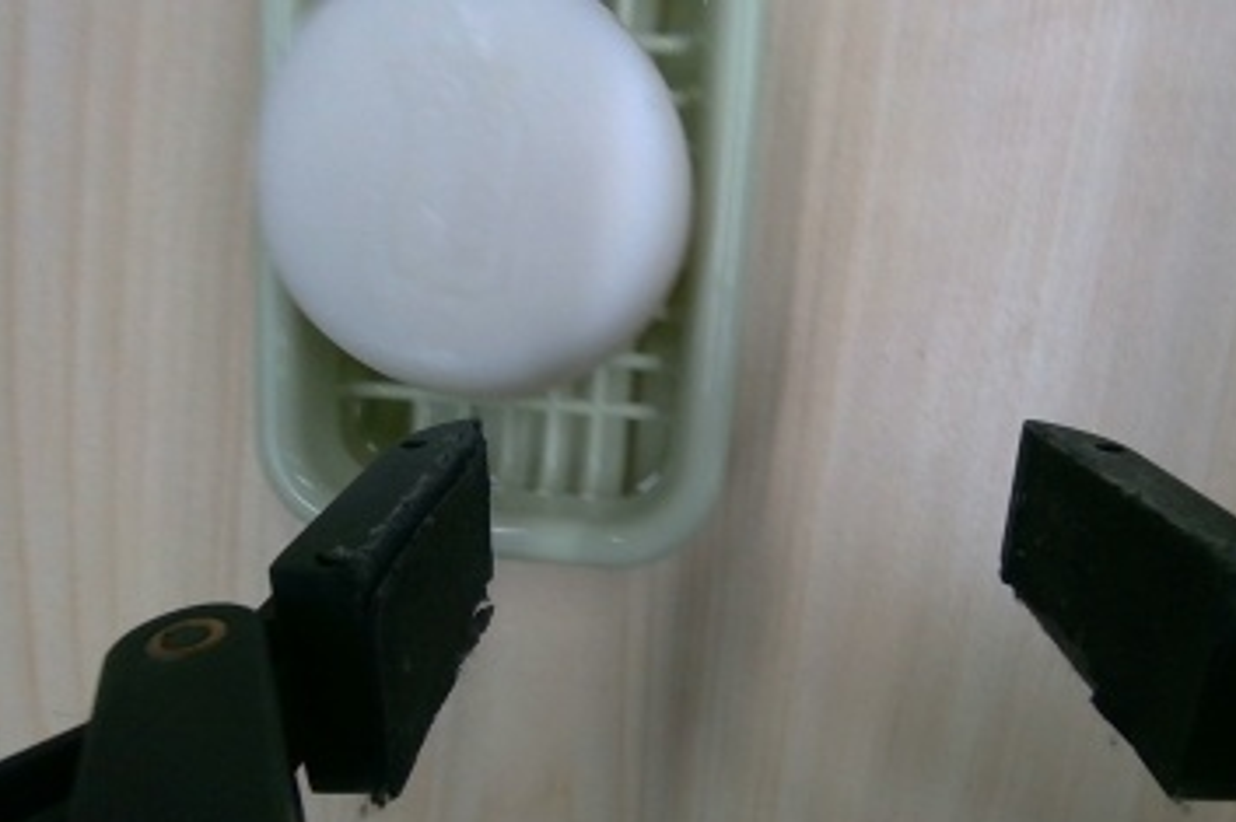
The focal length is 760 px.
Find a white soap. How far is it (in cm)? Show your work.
Pixel: (477, 197)
Edge pixels: (260, 197), (688, 197)
Size in the image = 688 − 260 = 428 px
True size ≈ 6.2 cm
Depth = focal length × true size ÷ size in the image = 760 × 6.2 ÷ 428 = 11.0 cm
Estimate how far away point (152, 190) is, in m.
0.159
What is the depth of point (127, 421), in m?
0.167
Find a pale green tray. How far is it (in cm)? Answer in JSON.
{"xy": [607, 445], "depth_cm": 14.6}
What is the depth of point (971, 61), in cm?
15.0
